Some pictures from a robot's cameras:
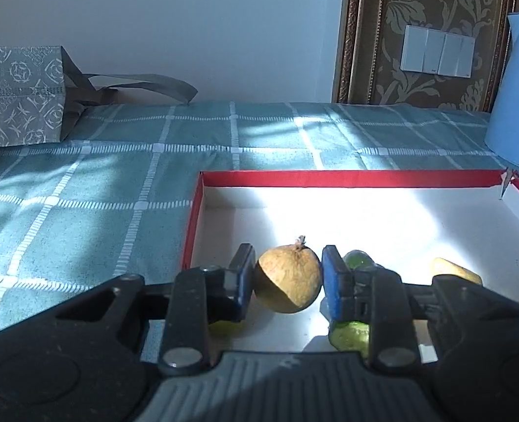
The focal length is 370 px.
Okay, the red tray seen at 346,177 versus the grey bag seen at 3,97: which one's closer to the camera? Going with the red tray.
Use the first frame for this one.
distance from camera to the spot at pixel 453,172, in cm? Around 32.2 centimeters.
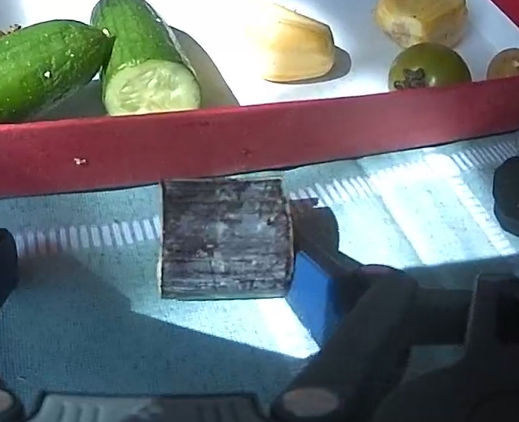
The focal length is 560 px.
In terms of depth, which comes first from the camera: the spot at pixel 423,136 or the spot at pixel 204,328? The nearer one is the spot at pixel 204,328.
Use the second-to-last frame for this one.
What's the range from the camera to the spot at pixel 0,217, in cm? Close to 27.8 centimeters.
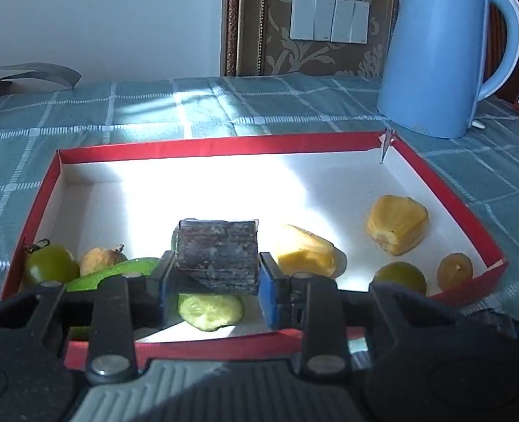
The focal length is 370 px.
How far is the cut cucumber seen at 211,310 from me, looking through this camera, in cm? Estimated at 18.5 centimeters.
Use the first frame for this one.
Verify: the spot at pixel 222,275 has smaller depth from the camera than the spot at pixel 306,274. yes
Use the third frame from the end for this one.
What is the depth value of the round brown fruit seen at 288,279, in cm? Close to 13.5 centimeters.
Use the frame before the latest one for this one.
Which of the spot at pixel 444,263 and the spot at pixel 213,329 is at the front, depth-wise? Pretty sure it's the spot at pixel 213,329.
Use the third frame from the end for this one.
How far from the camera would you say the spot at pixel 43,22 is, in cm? Somewhere near 55.4 centimeters.
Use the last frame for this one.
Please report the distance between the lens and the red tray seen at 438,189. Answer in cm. It's 29.0 centimeters away.
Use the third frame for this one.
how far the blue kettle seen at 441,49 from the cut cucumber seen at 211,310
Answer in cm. Roughly 43.8 centimeters in a straight line.
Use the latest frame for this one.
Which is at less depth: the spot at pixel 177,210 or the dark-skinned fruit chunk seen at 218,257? Looks like the dark-skinned fruit chunk seen at 218,257.
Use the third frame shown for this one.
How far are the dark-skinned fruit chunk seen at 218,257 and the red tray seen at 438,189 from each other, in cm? I'd say 23.0 centimeters.
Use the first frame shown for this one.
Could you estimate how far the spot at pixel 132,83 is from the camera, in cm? 55.5 centimeters.
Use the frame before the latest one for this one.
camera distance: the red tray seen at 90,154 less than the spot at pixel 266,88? yes
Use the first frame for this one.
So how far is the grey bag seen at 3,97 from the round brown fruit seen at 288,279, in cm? The distance is about 43.8 centimeters.
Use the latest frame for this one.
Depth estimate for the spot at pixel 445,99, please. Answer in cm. About 44.0 centimeters.
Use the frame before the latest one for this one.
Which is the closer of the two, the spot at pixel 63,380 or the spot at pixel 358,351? It's the spot at pixel 358,351.
